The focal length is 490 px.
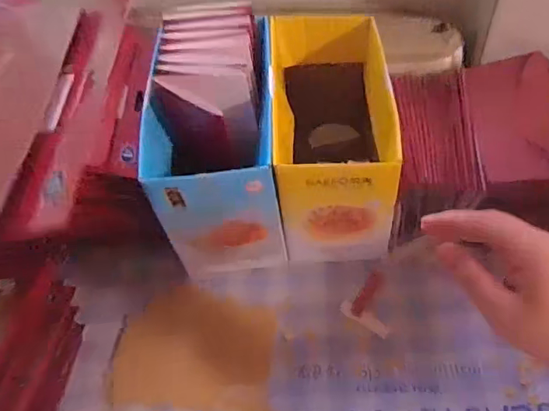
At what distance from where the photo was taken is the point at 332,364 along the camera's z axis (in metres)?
0.470

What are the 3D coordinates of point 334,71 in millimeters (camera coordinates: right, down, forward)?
(82, -172, 639)

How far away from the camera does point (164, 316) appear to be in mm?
527

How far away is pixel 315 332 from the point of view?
1.620 ft

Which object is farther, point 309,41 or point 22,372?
point 309,41

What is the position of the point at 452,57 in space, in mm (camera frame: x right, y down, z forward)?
(227, -187, 605)

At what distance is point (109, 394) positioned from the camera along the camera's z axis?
0.476 meters

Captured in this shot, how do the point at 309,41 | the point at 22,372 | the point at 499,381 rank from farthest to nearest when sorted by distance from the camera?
1. the point at 309,41
2. the point at 22,372
3. the point at 499,381

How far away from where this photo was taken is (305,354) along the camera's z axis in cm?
48.1

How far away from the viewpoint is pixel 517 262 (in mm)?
266

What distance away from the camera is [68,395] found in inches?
18.70

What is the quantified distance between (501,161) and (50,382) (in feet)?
1.623

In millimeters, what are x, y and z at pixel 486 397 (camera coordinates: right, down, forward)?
(203, 183, 426)

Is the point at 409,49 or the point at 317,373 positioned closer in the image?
the point at 317,373

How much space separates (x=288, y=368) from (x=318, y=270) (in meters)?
0.111

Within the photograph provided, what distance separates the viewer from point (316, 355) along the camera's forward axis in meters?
0.479

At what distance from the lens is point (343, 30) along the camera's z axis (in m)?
0.559

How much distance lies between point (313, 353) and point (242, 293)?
0.335 feet

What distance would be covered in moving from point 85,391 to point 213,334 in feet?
0.414

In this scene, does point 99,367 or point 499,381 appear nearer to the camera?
point 499,381

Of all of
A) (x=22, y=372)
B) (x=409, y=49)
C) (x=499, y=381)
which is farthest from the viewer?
(x=409, y=49)

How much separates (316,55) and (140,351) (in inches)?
14.67

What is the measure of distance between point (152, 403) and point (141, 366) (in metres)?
0.040
